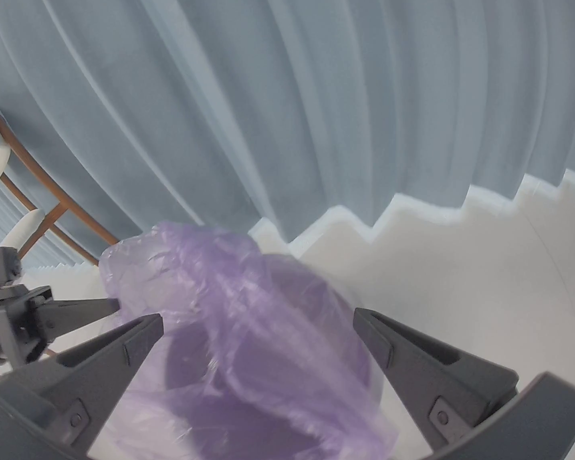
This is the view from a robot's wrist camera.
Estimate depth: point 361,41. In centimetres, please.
Depth: 19.1 centimetres.

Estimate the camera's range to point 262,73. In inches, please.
Roughly 10.2 inches.

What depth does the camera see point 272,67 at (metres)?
Approximately 0.259 metres.

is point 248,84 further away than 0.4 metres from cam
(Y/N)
N.

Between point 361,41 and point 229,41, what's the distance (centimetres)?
I get 17.2 centimetres.

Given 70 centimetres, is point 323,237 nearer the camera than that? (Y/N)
Y.

